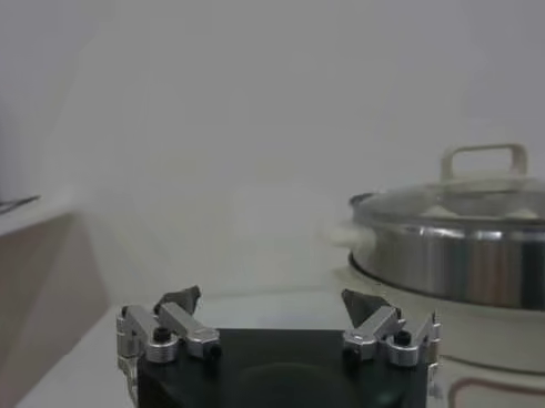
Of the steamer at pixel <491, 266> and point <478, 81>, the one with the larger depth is point <478, 81>.
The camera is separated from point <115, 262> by 29 in.
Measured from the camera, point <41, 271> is 29 in away.
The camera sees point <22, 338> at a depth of 30 in.
